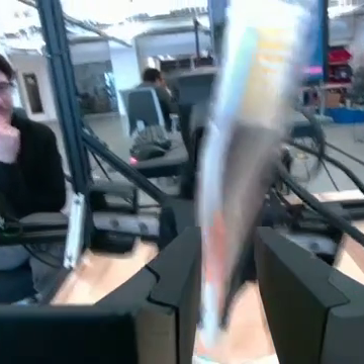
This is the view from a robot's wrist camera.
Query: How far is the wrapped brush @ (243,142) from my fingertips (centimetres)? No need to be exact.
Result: 3 cm
